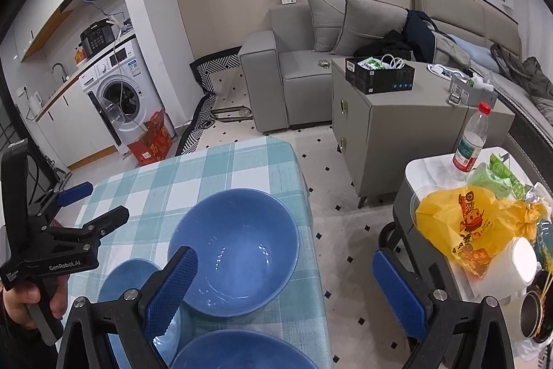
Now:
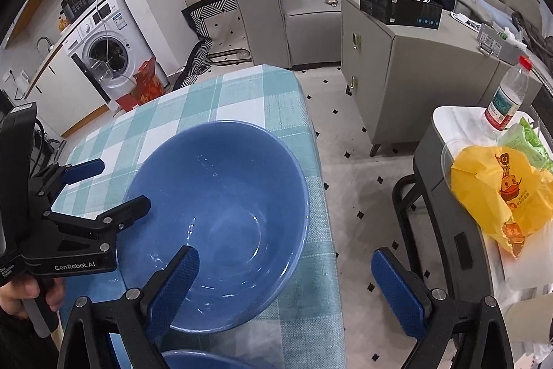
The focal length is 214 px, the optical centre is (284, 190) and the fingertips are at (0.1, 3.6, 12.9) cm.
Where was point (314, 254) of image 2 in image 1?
[303, 278]
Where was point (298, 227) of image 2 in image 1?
[291, 259]
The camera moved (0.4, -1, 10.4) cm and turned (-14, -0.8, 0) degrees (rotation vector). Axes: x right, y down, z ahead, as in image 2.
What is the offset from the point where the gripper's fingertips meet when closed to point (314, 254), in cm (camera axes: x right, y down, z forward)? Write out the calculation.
Same point in image 1: (303, 278)
Lens distortion: too large to triangulate
Depth ≈ 19.8 cm
Right of the camera ≈ 2.9 cm
Down from the camera ≈ 6.2 cm
From the fingertips = (right, down, depth) − fingertips = (2.9, 6.2, 19.8) − (0.1, 3.6, 12.9) = (2.8, 2.6, 6.9) cm
Between the fingers? no
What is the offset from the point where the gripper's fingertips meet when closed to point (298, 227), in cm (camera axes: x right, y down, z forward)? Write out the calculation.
Same point in image 1: (291, 259)
Lens distortion: too large to triangulate
Depth ≈ 13.3 cm
Right of the camera = (x − centre x) × depth / focal length = (298 − 284) × 13.3 / 214 = 0.9 cm
Down from the camera = (y − centre y) × depth / focal length = (227 − 190) × 13.3 / 214 = 2.3 cm
From the fingertips = (right, down, depth) − fingertips = (0.9, 2.3, 13.3) − (0.1, 3.6, 12.9) = (0.8, -1.3, 0.4) cm
Between the fingers? maybe
